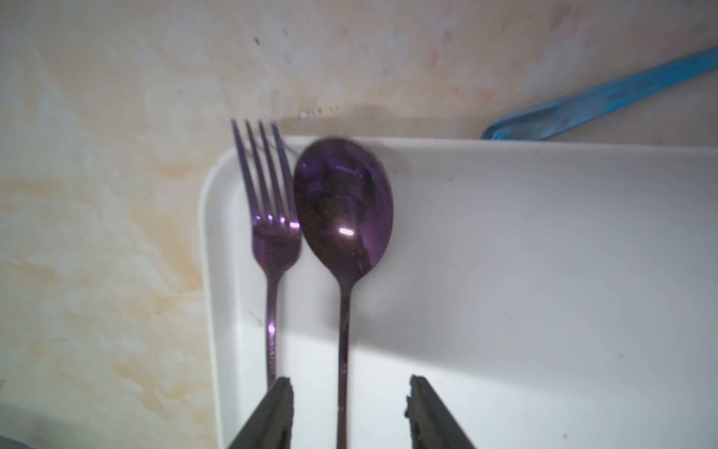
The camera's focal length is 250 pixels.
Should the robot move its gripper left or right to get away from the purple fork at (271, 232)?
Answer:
right
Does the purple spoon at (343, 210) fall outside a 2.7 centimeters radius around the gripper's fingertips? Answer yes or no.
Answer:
yes
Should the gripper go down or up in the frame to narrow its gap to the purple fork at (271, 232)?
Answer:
up
